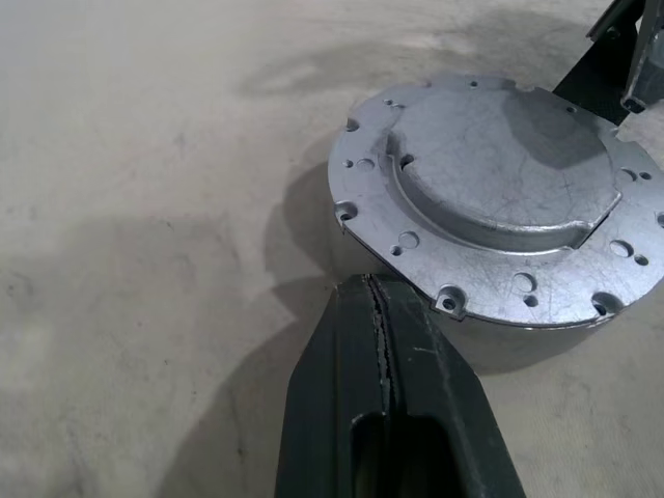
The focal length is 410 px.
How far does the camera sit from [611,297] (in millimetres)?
88

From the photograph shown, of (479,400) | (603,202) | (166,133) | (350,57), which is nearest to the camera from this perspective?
(479,400)

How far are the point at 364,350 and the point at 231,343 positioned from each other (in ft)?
0.177

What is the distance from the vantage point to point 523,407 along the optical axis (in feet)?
0.329

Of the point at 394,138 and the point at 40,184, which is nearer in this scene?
the point at 394,138

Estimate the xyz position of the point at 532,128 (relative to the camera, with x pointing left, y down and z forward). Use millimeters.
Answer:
(-55, -34, 112)

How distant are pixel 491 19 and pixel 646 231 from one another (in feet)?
0.568

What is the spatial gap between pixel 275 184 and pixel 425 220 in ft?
0.209

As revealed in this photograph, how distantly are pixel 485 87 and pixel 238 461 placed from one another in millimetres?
127

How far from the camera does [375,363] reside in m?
0.064

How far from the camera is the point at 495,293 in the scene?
3.45 inches

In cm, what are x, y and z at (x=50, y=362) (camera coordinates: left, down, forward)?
(7.3, 2.9, 10.5)

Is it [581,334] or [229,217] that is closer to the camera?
[581,334]

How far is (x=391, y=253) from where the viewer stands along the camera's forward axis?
3.78 inches

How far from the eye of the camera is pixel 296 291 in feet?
0.390

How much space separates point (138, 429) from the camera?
0.314 ft

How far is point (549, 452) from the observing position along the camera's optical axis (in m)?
0.095

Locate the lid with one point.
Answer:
(496, 206)
